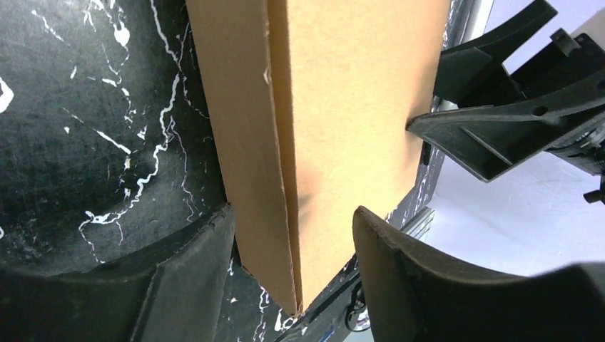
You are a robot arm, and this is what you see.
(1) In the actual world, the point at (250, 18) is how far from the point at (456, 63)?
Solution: 227 mm.
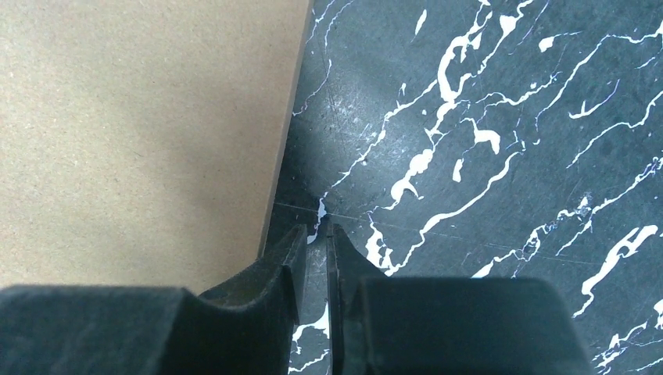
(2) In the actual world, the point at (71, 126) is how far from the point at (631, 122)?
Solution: 259 mm.
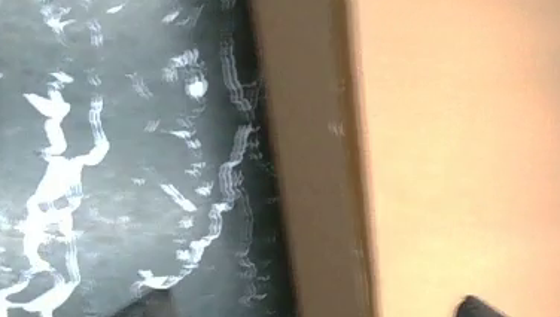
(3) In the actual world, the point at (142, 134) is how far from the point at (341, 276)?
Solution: 98 mm.
